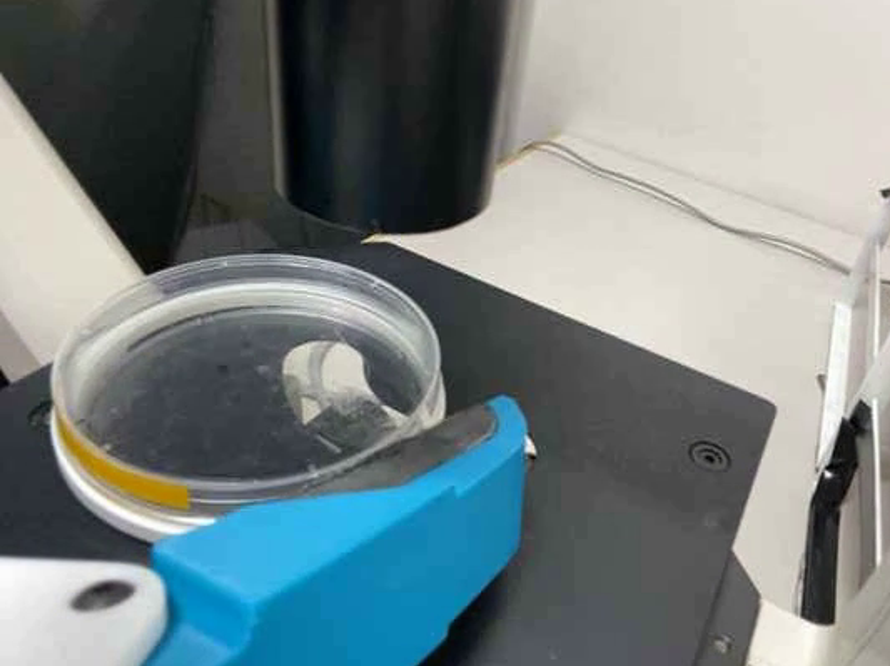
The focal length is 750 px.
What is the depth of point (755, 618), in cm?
19.0
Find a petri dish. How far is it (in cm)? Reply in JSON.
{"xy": [231, 383], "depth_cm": 20.1}
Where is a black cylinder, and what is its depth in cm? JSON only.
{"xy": [388, 15], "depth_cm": 12.4}
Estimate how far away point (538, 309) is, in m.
0.277
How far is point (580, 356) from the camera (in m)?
0.256
